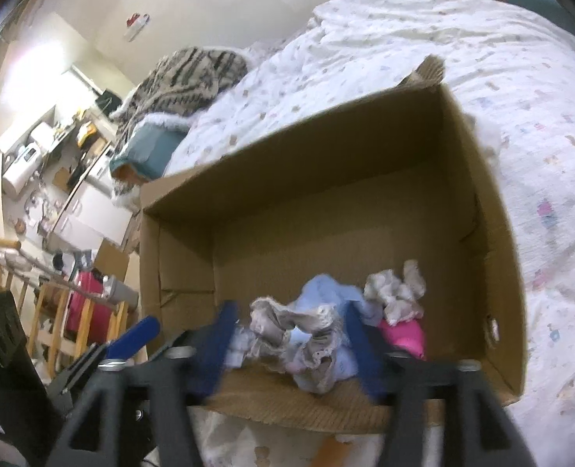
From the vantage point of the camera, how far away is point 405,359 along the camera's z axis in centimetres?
6.6

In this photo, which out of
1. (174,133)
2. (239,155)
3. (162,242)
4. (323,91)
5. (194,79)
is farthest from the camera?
(194,79)

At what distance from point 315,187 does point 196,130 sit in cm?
47.6

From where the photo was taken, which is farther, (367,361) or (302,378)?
(302,378)

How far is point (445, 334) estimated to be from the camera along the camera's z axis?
15.2 centimetres

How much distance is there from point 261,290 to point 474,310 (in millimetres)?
206

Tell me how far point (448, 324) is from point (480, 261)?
0.209 feet

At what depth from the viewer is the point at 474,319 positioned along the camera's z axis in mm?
140

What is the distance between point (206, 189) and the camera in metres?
0.201

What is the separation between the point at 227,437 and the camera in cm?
18.5

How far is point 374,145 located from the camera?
0.536ft

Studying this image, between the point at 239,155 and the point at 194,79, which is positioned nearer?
the point at 239,155

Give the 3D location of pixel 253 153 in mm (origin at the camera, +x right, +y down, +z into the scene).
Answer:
(-24, -57, 164)

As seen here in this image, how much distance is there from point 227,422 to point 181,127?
2.309 ft

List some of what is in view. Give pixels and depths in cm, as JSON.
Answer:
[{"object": "open cardboard box", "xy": [332, 194], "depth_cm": 22.9}]

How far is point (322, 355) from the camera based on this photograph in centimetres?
13.8

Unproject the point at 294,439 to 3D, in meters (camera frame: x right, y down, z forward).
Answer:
(0.005, 0.190, 0.161)

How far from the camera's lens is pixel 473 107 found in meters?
0.226
